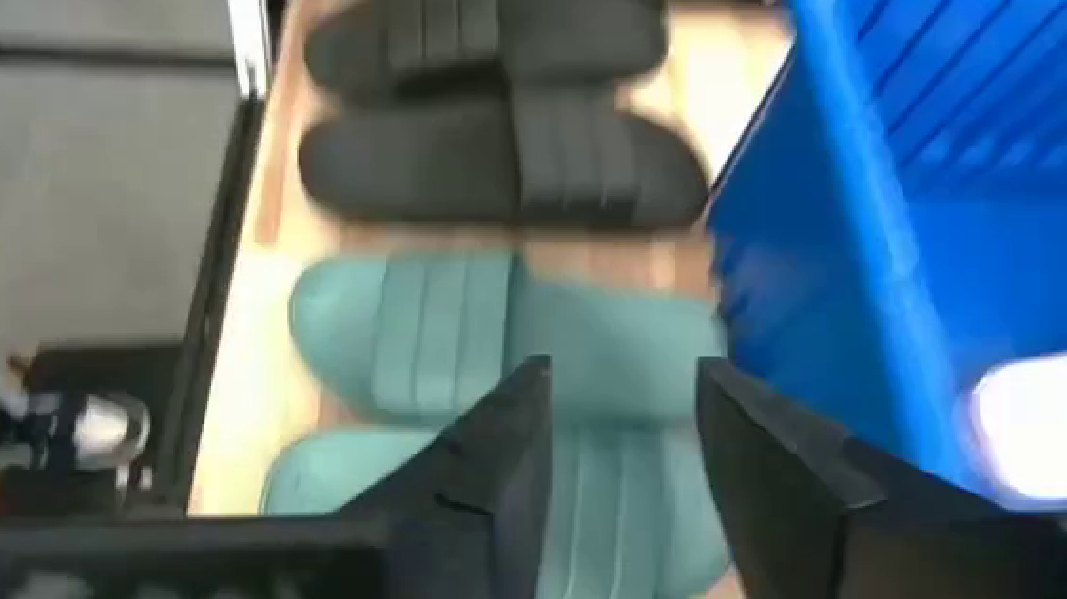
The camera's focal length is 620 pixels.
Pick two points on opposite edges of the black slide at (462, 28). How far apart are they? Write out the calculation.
Real size ≈ 27.9 cm
Edges: (307, 42), (662, 10)
Size in pixels = √((662 − 307)² + (42 − 10)²) = 356 px
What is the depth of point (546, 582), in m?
0.29
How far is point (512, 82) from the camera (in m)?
0.42
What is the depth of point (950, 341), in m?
0.43
